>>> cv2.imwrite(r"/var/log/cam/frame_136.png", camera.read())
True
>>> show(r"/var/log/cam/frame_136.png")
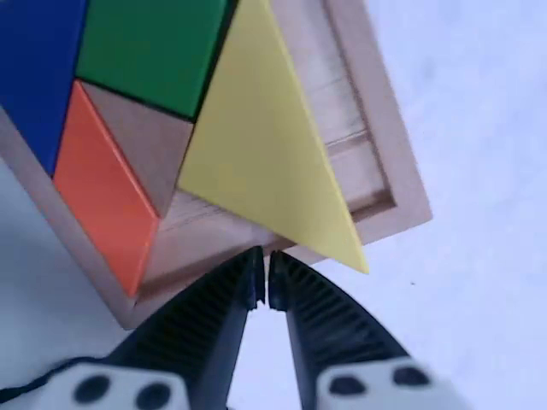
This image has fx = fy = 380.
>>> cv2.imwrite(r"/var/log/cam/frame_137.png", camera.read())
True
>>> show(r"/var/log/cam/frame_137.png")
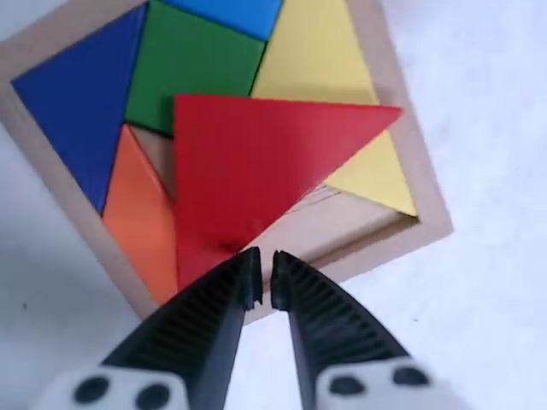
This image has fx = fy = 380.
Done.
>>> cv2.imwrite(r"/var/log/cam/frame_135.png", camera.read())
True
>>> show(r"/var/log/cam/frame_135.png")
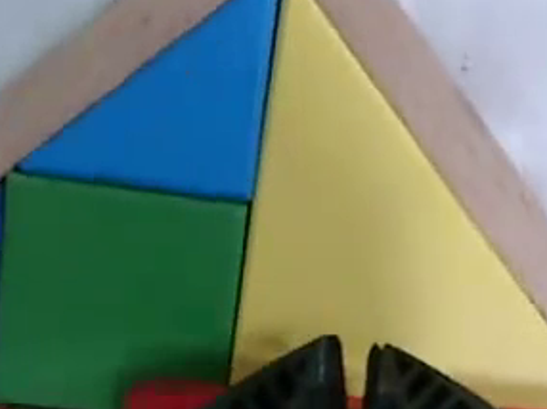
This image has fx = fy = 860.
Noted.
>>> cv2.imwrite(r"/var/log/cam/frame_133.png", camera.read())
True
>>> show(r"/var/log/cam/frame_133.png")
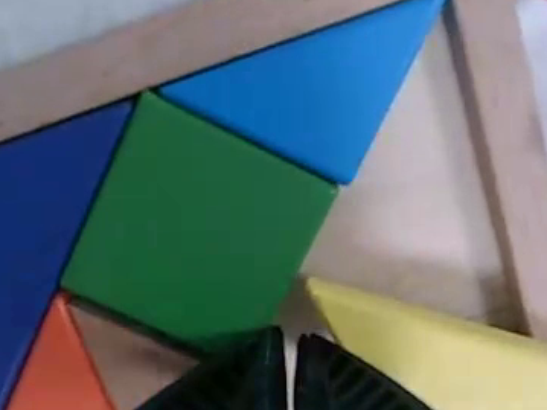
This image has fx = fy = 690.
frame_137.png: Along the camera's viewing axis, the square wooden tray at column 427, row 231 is fourteen centimetres out.
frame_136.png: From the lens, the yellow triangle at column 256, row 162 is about twelve centimetres away.
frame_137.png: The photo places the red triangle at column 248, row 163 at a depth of twelve centimetres.
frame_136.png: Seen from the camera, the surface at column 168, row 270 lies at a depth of fourteen centimetres.
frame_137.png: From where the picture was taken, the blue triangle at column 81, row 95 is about twelve centimetres away.
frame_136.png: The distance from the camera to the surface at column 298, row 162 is twelve centimetres.
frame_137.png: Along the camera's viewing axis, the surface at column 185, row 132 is twelve centimetres out.
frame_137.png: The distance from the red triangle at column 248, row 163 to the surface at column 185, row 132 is two centimetres.
